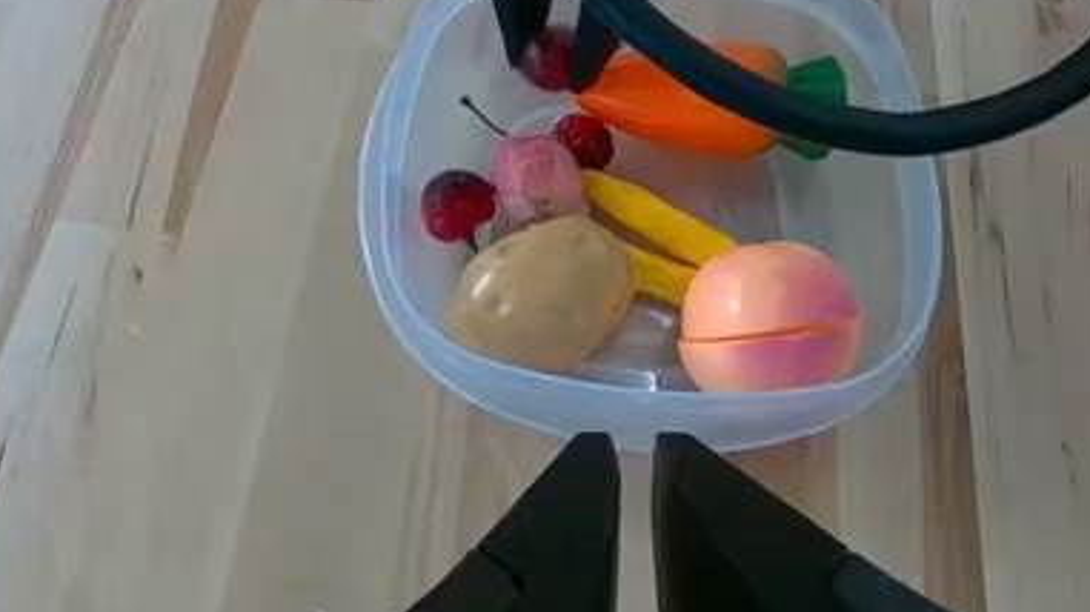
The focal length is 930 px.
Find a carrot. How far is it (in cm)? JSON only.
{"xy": [636, 98], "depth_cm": 30.9}
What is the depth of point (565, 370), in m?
0.28
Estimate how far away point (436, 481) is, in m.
0.28
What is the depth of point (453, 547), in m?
0.28
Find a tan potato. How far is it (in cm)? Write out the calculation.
Pixel: (542, 295)
Edges: (510, 360), (582, 217)
Size in the image = √((582 - 510)² + (360 - 217)²) = 160 px
Actual size ≈ 4.8 cm
Distance = focal length · actual size / size in the image = 930 · 4.8 / 160 = 27.9 cm
